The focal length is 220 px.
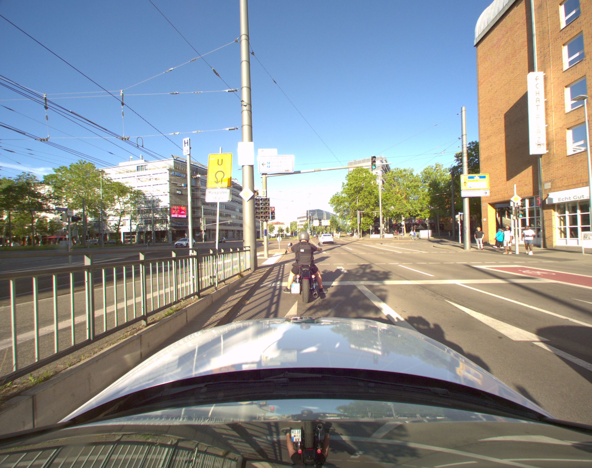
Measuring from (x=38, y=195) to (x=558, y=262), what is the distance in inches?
2678

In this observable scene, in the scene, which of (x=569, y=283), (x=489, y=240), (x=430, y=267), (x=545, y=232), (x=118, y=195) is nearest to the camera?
(x=569, y=283)

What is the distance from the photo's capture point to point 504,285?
20.6 ft

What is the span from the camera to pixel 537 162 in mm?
16441

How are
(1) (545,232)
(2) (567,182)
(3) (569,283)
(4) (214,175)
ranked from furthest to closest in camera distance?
(1) (545,232), (2) (567,182), (3) (569,283), (4) (214,175)

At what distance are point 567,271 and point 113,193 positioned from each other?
66.3 metres

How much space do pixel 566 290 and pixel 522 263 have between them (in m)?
6.28

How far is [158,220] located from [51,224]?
3801cm

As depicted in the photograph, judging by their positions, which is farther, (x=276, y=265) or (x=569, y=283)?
(x=276, y=265)

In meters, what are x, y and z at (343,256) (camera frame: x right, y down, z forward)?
(2.82, 1.55, 14.55)

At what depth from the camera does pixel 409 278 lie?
292 inches

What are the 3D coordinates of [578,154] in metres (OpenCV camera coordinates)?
(17.46, -4.82, 13.90)

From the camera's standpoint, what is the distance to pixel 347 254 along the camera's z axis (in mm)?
15933

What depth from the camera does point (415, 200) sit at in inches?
2332

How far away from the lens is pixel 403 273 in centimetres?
830

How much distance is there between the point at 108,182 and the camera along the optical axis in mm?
54427

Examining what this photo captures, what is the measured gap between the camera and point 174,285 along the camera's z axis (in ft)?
11.4

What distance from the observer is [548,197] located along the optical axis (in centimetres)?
1539

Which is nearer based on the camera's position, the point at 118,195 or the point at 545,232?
the point at 545,232

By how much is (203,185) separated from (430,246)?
24.0m

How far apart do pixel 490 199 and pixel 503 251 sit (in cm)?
767

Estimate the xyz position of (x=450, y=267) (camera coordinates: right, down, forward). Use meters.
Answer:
(6.39, 1.47, 9.44)

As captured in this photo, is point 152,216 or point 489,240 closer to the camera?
point 489,240
